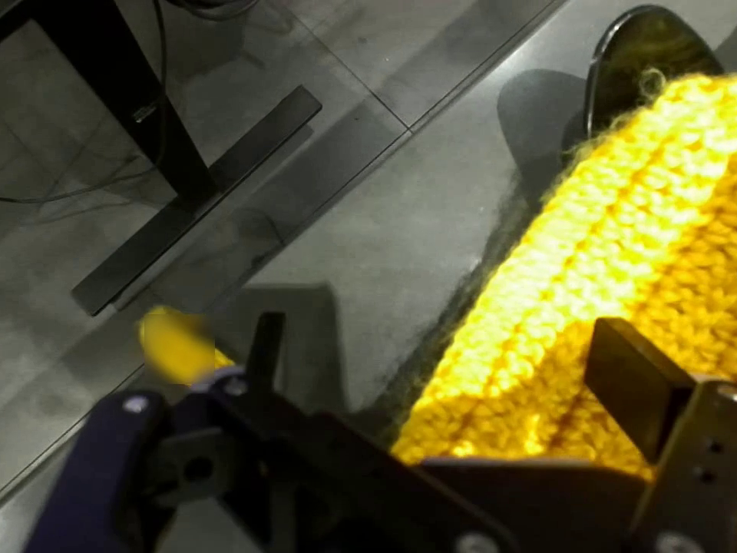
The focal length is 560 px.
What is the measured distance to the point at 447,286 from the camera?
7.39 inches

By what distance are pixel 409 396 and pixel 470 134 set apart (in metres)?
0.092

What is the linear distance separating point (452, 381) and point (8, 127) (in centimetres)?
131.6

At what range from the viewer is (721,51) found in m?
0.208

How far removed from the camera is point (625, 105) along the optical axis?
0.173m

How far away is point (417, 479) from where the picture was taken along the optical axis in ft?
0.272

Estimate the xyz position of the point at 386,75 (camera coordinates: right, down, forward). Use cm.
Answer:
(3.8, -43.7, 123.0)

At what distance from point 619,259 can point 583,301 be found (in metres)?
0.015

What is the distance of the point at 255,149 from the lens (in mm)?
1126

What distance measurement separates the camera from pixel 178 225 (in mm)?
1086

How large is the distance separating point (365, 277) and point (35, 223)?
3.806ft

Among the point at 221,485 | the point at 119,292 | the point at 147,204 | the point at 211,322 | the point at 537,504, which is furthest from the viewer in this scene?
the point at 147,204

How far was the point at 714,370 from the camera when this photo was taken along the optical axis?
5.88 inches

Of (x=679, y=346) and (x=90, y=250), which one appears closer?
(x=679, y=346)

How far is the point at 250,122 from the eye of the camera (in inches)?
46.75

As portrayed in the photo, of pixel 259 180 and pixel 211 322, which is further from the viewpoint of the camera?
pixel 259 180

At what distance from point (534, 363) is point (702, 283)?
47 millimetres

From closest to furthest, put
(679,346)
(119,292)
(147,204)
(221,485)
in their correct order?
(221,485) < (679,346) < (119,292) < (147,204)

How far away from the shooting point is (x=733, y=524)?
0.248 feet

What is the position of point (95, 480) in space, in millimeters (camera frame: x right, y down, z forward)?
(-42, 32, 85)

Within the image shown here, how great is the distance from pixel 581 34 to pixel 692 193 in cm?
8.4

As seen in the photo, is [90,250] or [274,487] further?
[90,250]

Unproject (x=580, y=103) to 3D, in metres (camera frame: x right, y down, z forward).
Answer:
(0.074, -0.061, 0.202)
